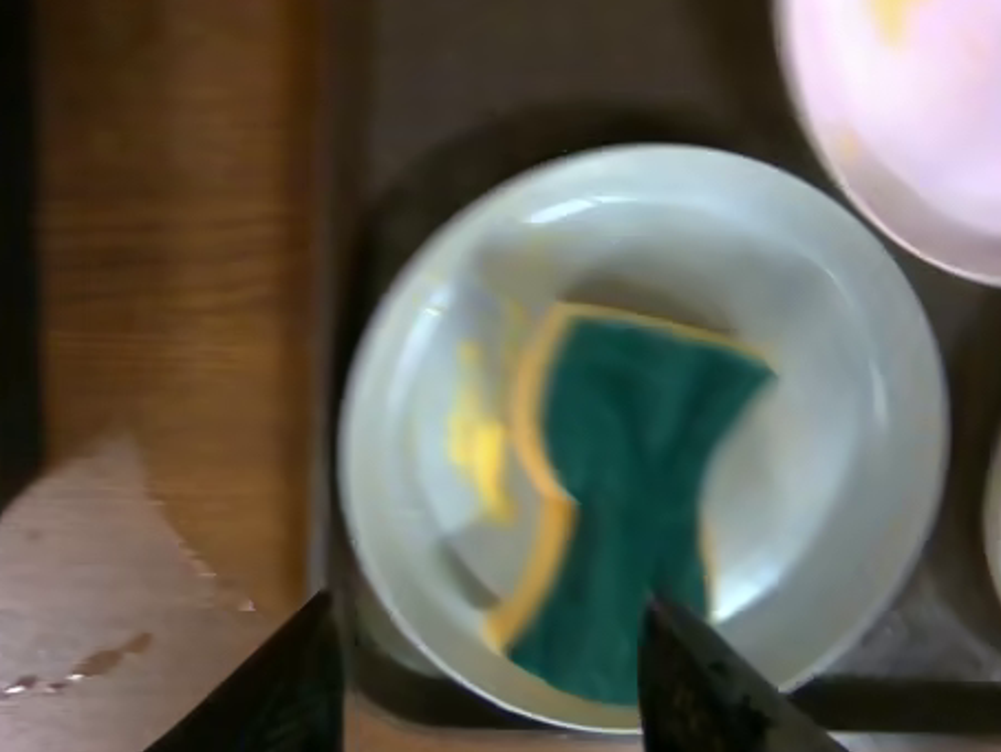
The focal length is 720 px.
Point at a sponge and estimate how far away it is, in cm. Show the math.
Location: (636, 387)
Opposite edges: (555, 687), (659, 320)
Apparent size = √((659 - 555)² + (687 - 320)²) = 381 px
Real size ≈ 11.3 cm
Distance from the camera = focal length × real size / apparent size = 720 × 11.3 / 381 = 21.4 cm
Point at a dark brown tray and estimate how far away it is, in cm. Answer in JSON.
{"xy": [492, 71], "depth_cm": 21.9}
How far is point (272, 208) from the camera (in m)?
0.223
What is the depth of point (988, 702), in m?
0.265
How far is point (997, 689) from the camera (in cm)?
26.7
